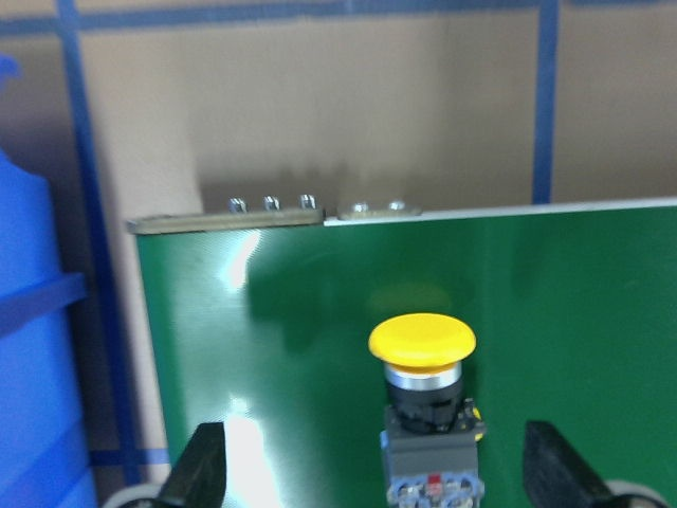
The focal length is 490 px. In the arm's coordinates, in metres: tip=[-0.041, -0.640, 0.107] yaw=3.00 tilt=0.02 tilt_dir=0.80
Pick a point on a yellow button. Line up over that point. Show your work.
Yellow button: pixel (409, 341)
Spot straight below the gripper: (372, 376)
Gap right in the picture: about 0.013 m
Gap up in the picture: about 0.020 m
Picture right, in the arm's axes = (cos(yaw), sin(yaw)) = (cos(3.00), sin(3.00)) = (-0.990, 0.141)
Picture up, in the arm's axes = (-sin(yaw), cos(yaw)) = (-0.141, -0.990)
Move = gap right * picture right + gap up * picture up = 0.013 * (-0.990, 0.141) + 0.020 * (-0.141, -0.990) = (-0.016, -0.018) m
Target = tip + move = (-0.041, -0.640) + (-0.016, -0.018) = (-0.057, -0.658) m
Distance to move = sqrt((-0.016)^2 + (-0.018)^2) = 0.024 m
Lined up before the move (within 0.02 m)? 0.024 >= 0.02, so no
